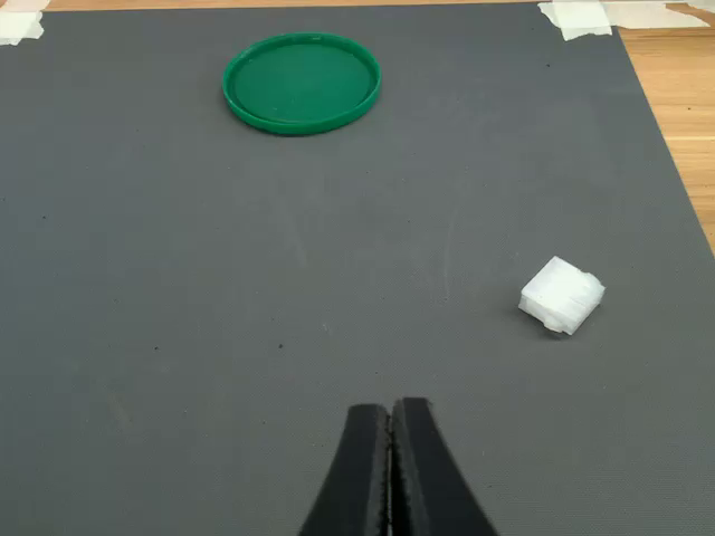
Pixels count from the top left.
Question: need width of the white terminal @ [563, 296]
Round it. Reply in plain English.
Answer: The white terminal @ [563, 296] measures 3 centimeters across.

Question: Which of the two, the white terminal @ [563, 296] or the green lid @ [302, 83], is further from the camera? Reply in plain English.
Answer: Comparing the white terminal @ [563, 296] with the green lid @ [302, 83], the object at greater depth is the green lid.

